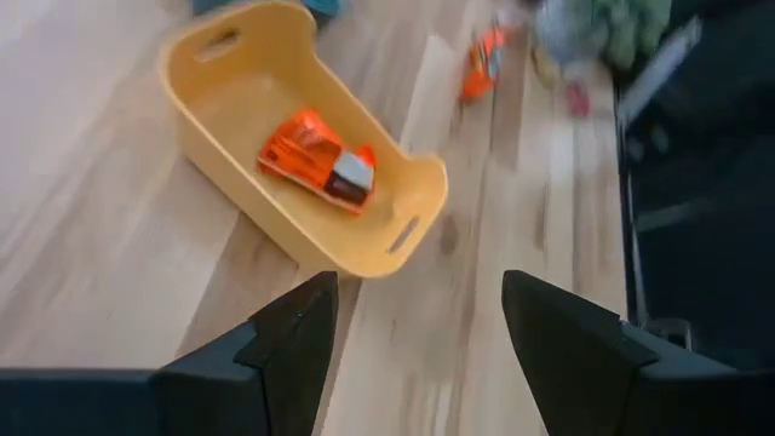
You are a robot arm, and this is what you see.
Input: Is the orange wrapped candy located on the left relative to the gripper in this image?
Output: Yes.
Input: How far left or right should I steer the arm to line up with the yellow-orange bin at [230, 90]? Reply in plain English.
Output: My estimate is 10.8 cm to the left.
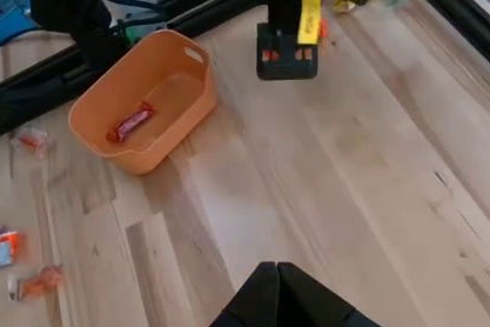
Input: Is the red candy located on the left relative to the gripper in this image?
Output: Yes.
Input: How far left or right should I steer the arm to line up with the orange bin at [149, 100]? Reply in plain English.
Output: My estimate is 12.6 cm to the left.
